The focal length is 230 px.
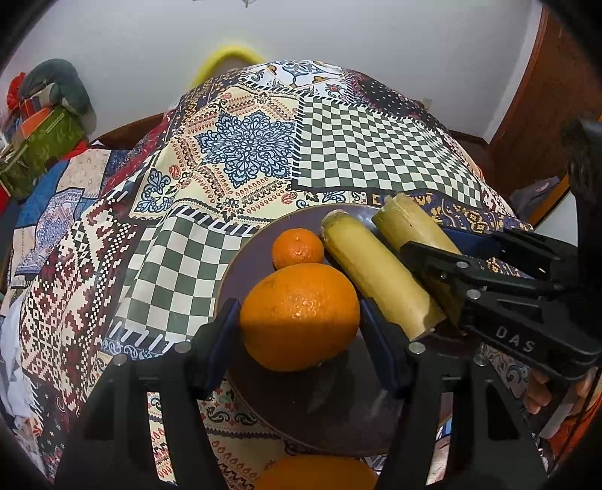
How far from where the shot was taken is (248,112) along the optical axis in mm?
281

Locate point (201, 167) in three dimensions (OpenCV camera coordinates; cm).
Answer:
(-10.4, -7.8, 21.4)

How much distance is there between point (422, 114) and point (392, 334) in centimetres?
47.2

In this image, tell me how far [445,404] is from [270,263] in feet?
0.510

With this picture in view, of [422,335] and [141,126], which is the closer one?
[422,335]

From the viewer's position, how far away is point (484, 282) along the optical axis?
84mm

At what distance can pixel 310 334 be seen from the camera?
0.090m

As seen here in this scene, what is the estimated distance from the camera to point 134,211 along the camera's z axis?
7.20 inches

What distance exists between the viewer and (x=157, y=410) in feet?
0.309

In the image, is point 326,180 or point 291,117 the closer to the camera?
point 326,180

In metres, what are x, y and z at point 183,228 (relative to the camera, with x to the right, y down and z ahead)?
(-0.094, -0.012, 0.167)

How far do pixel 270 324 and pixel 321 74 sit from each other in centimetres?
43.6

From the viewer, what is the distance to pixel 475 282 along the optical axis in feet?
0.286

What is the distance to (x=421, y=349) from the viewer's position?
70mm

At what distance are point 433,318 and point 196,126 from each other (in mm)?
304

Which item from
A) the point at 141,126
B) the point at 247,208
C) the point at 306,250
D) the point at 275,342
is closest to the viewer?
the point at 275,342

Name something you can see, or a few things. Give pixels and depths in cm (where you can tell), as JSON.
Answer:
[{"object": "purple plate", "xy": [245, 264], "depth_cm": 16.4}, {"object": "yellow hoop", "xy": [225, 60]}, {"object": "wooden door", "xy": [545, 112]}]

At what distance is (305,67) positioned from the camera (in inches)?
13.63
